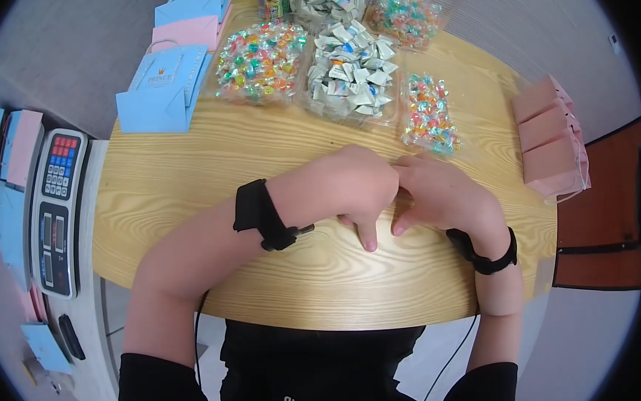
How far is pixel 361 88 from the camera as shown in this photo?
24.1 cm

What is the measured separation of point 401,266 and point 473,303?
17.1cm

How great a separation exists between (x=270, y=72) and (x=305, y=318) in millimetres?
306

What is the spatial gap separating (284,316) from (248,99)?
11.12 inches

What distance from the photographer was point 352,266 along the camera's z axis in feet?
0.91

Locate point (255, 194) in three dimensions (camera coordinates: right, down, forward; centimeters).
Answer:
(-5.3, -0.5, 18.3)

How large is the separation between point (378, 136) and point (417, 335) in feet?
1.38

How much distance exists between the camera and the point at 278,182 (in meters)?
0.19

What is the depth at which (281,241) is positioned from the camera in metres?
0.20

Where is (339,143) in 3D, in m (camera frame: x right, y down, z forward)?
(0.026, -0.076, 0.298)

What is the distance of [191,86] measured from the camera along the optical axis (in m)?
0.25

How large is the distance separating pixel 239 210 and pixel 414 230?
22.9 cm

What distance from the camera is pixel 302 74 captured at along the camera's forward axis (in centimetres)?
27.0

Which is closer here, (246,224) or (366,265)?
(246,224)

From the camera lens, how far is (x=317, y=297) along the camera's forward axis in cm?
26.3

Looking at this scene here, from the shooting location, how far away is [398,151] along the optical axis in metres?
0.31

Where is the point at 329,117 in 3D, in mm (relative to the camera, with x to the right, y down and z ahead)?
(14, -113, 298)

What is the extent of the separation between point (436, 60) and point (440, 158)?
8.15 inches

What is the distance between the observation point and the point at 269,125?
0.29m

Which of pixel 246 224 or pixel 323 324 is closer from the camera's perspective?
pixel 246 224
